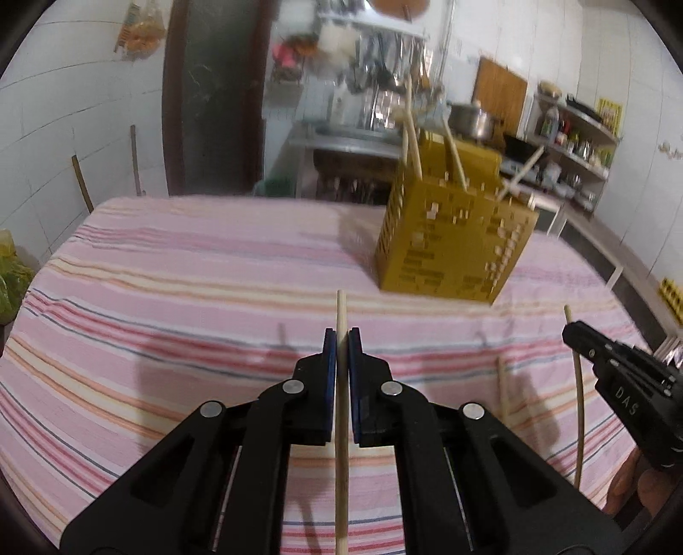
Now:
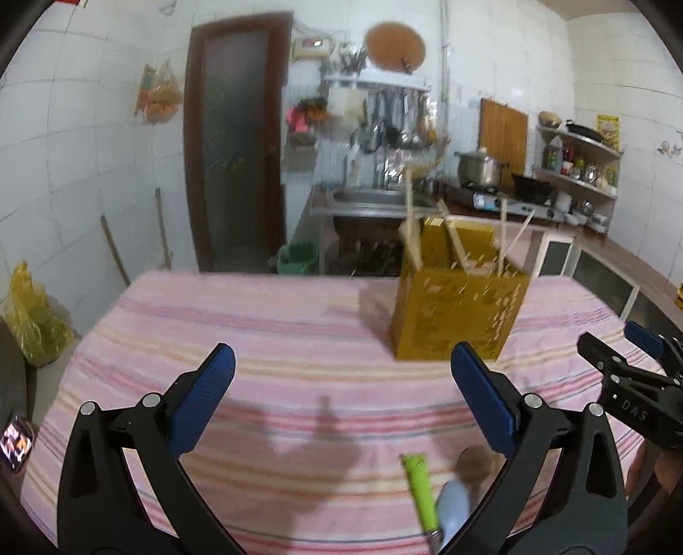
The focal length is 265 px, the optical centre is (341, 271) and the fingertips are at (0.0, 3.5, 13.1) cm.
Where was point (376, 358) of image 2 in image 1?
[358, 286]
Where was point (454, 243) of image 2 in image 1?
[457, 162]
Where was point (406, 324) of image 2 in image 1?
[396, 247]
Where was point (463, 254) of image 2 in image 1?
[464, 178]
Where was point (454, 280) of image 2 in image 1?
[458, 198]
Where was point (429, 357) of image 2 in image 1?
[420, 290]
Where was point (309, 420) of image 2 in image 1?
[269, 359]
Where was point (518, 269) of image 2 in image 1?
[525, 202]
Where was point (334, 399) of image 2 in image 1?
[302, 333]
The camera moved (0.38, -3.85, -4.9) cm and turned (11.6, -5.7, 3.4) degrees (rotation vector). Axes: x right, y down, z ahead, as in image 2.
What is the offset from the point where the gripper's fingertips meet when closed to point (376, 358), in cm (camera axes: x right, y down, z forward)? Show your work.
Match in image 1: (358, 286)
Lens distortion: too large to triangulate
Depth: about 31.3 cm
Right of the camera: about 4.4 cm
Down from the camera: about 10.8 cm
Offset = (right, down, depth) - fingertips = (4.4, 10.8, 31.3) - (0.0, 3.5, 13.1) = (4.4, 7.3, 18.2) cm
Between the fingers? no
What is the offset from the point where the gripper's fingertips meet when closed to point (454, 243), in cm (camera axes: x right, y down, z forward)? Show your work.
Match in image 1: (457, 162)
Lens distortion: too large to triangulate
Depth: about 31.1 cm
Right of the camera: about 14.3 cm
Down from the camera: about -3.6 cm
Offset = (right, down, depth) - fingertips = (14.3, -3.6, 31.1) - (0.0, 3.5, 13.1) = (14.3, -7.1, 18.0) cm
Between the fingers? no
